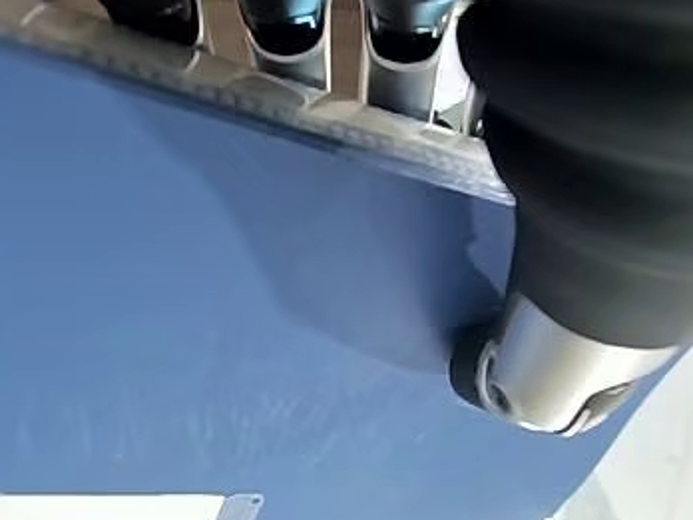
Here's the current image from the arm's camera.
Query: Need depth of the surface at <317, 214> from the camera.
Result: 4.2 in from the camera.
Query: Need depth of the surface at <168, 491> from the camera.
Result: 5.4 in from the camera.
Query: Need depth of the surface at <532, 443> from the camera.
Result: 5.9 in from the camera.
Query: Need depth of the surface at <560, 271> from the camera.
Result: 3.1 in from the camera.
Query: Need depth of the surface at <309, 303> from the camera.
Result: 4.5 in from the camera.
